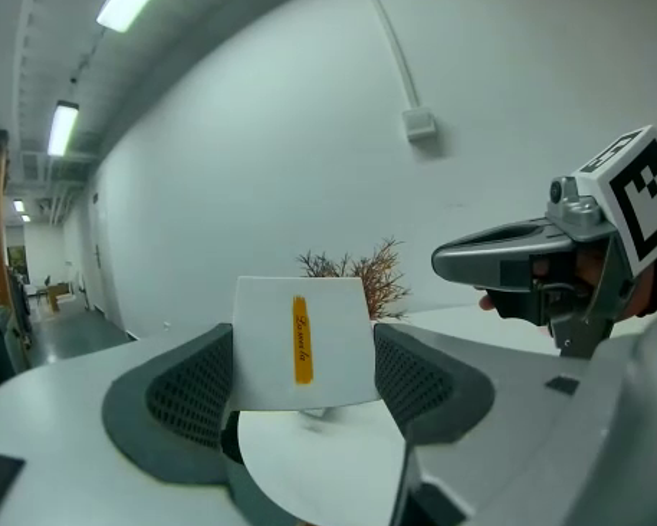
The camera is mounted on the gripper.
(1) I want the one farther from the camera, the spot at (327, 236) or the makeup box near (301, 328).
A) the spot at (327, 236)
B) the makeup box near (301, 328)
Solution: A
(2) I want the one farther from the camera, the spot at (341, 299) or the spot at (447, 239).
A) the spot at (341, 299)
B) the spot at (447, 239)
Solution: B
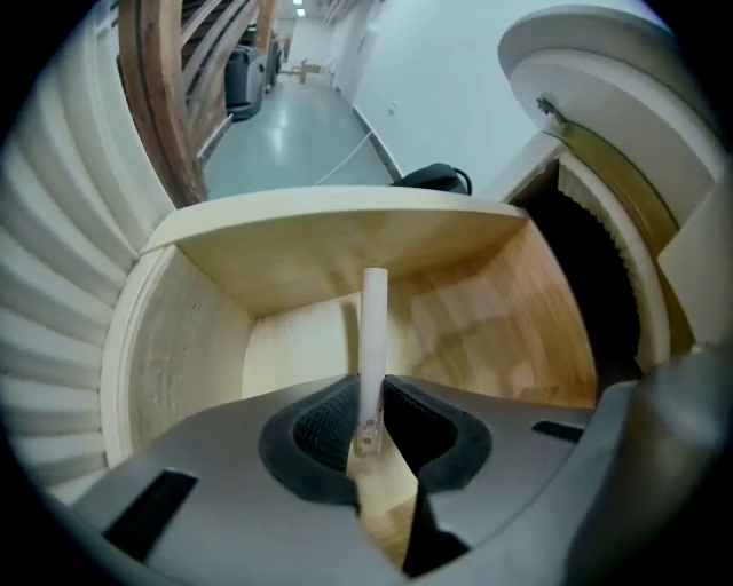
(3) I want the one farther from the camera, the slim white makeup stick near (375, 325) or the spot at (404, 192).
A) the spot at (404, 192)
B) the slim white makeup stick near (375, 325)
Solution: B
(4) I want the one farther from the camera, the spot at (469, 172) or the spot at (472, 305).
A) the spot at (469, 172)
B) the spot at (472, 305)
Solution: A
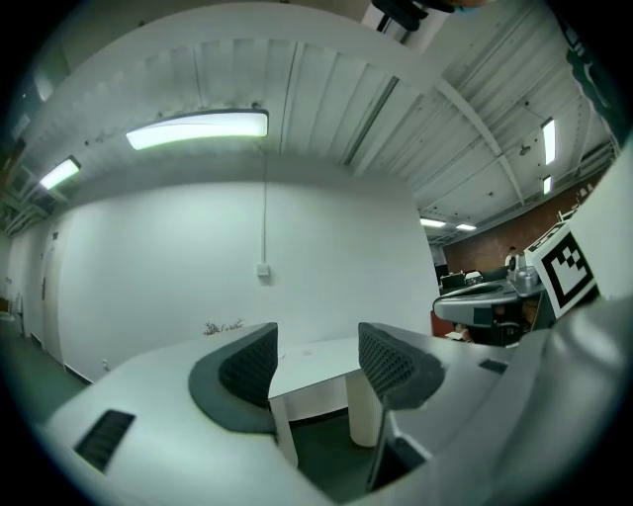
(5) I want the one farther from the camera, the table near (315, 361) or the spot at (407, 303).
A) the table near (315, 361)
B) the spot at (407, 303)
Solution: B
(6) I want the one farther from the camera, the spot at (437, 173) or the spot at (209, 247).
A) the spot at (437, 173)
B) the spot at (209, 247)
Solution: A
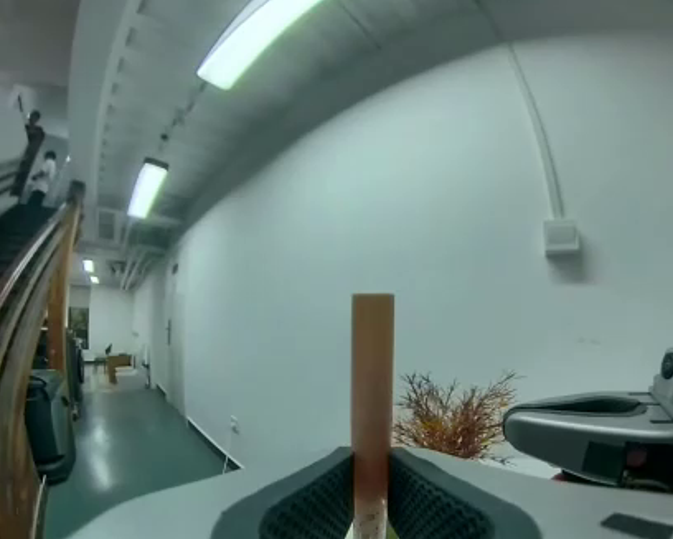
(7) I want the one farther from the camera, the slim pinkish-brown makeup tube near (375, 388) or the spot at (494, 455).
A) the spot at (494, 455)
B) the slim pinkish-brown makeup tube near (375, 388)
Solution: A
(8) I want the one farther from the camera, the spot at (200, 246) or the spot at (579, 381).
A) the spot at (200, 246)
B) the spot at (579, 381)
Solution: A
